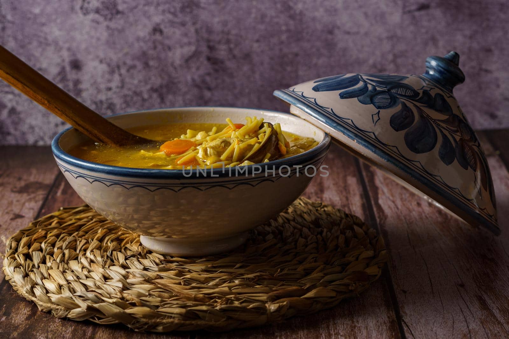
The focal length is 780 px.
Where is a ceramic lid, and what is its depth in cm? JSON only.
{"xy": [407, 132], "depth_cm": 71.6}
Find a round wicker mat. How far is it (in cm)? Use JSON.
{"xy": [193, 286], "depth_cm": 67.5}
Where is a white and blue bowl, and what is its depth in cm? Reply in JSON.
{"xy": [192, 194], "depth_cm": 64.4}
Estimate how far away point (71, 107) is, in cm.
77.0
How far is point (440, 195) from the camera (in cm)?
70.4
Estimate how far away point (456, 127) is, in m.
0.753
